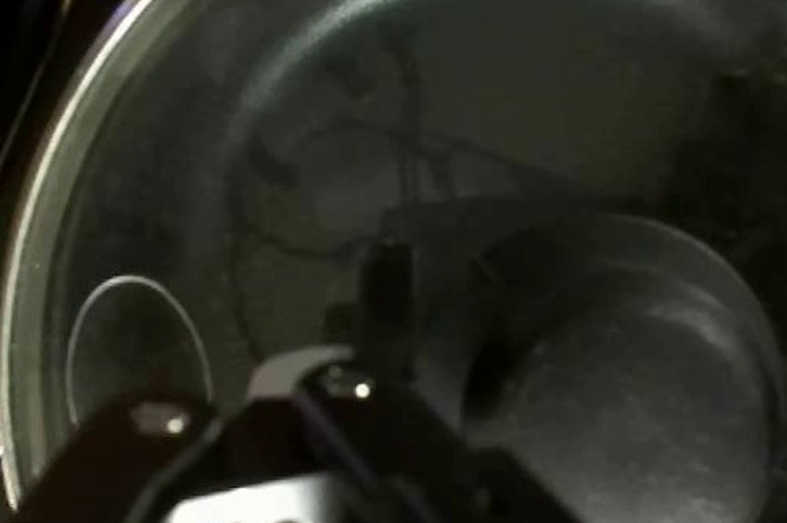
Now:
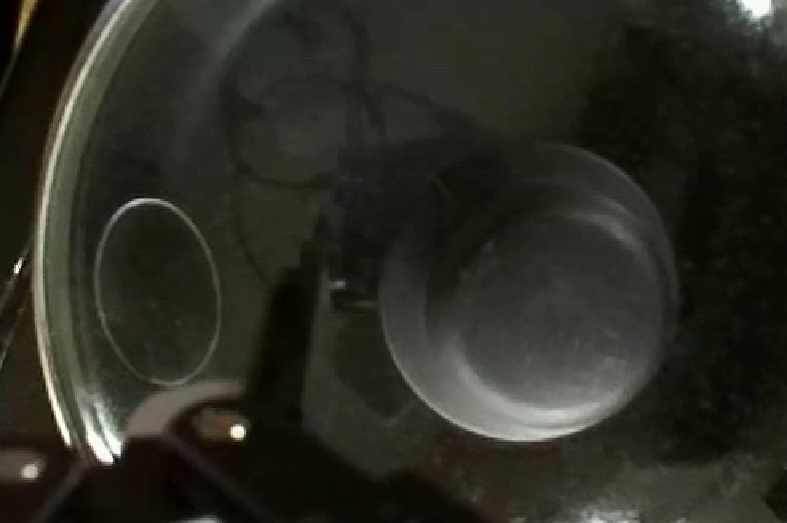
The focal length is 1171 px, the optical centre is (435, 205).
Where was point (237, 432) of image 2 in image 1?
on the gripper
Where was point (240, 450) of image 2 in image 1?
on the gripper
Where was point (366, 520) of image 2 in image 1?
on the gripper
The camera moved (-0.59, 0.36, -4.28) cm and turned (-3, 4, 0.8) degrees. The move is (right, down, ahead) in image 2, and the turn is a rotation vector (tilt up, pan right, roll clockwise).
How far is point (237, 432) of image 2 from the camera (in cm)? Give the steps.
Match in image 1: it moves with the camera, so can't triangulate
Depth ≈ 11.6 cm
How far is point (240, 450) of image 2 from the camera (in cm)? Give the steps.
Match in image 1: it moves with the camera, so can't triangulate
Depth ≈ 11.3 cm
